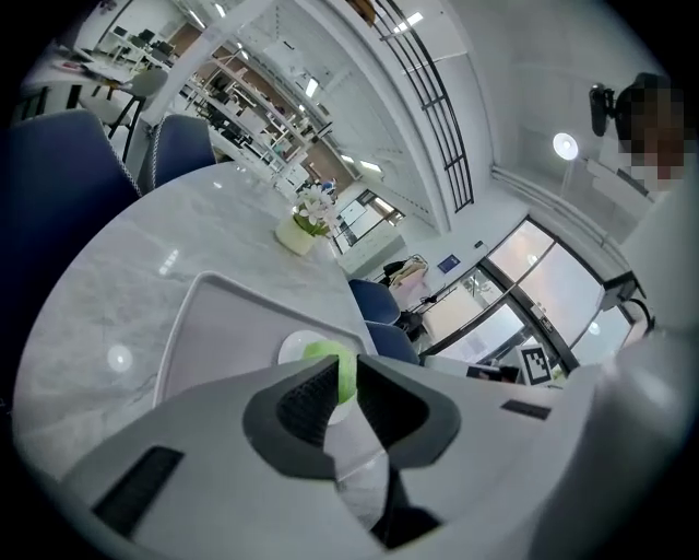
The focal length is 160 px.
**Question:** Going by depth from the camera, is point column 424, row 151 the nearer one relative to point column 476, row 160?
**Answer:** Yep

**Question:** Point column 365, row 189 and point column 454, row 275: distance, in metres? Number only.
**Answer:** 4.58

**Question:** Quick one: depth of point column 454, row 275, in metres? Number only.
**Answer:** 3.14

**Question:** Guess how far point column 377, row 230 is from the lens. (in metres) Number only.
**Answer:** 4.49

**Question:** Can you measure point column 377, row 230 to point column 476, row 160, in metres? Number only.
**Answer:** 3.10

